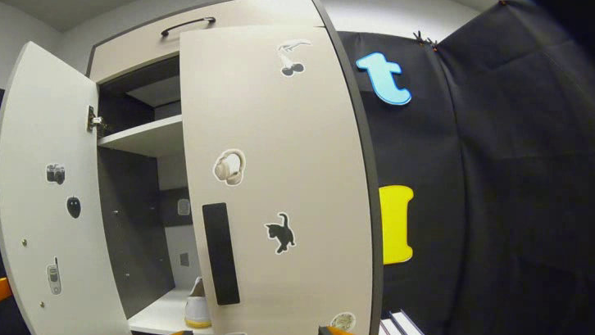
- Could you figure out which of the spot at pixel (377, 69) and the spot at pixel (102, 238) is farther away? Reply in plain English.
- The spot at pixel (377, 69) is deeper.
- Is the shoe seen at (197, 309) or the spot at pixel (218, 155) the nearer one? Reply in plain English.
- Closer: the spot at pixel (218, 155)
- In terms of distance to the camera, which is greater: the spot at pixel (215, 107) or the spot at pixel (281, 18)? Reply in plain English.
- The spot at pixel (281, 18) is farther.
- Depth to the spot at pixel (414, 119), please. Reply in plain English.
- Maybe 95.6 centimeters.
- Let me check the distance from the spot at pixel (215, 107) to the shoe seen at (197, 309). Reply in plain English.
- It comes to 41.3 centimeters.
